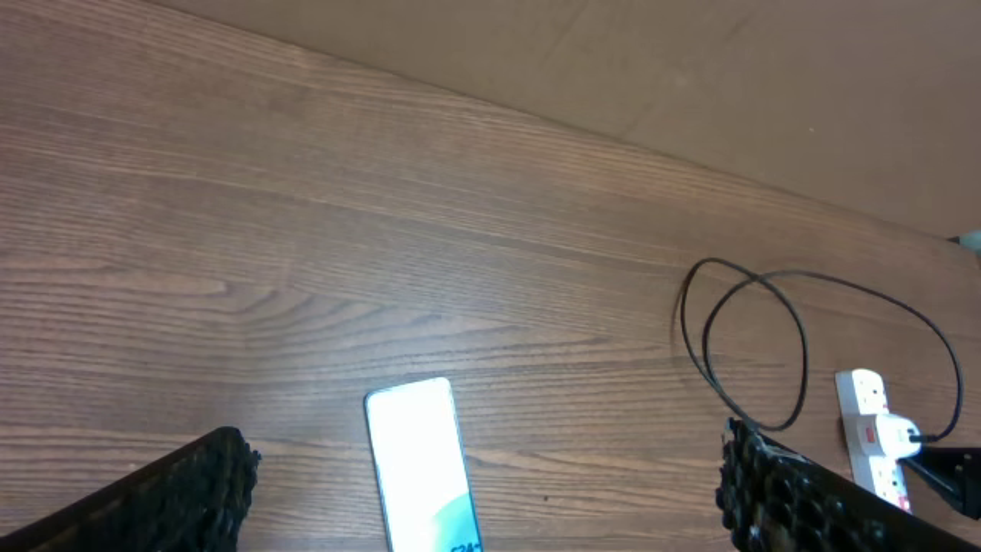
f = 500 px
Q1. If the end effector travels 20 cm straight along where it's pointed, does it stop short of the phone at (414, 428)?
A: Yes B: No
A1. A

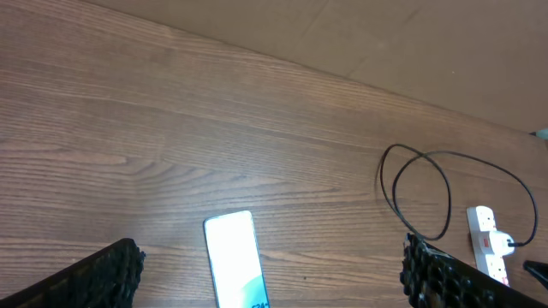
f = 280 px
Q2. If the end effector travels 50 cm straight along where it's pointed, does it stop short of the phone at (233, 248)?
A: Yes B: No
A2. B

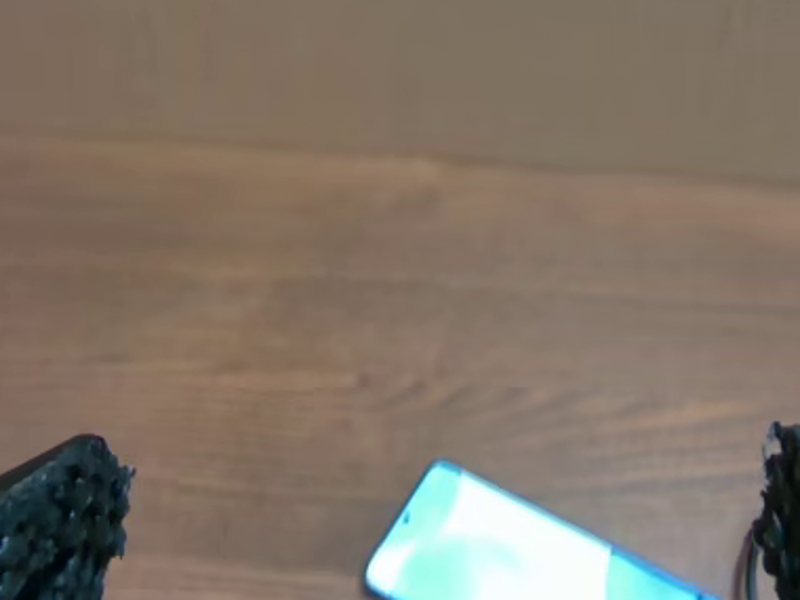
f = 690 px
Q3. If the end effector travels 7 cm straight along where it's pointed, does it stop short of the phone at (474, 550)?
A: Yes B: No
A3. A

